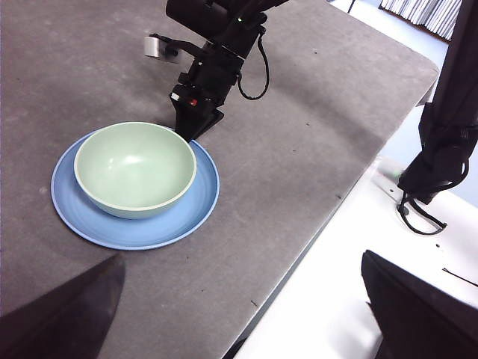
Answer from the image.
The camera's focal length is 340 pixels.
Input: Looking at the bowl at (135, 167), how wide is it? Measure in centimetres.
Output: approx. 13.2 centimetres
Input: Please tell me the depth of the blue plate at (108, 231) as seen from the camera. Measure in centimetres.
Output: approx. 39.8 centimetres
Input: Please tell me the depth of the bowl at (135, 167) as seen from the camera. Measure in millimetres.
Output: approx. 461 millimetres
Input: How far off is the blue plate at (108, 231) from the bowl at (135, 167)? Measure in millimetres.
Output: approx. 99 millimetres
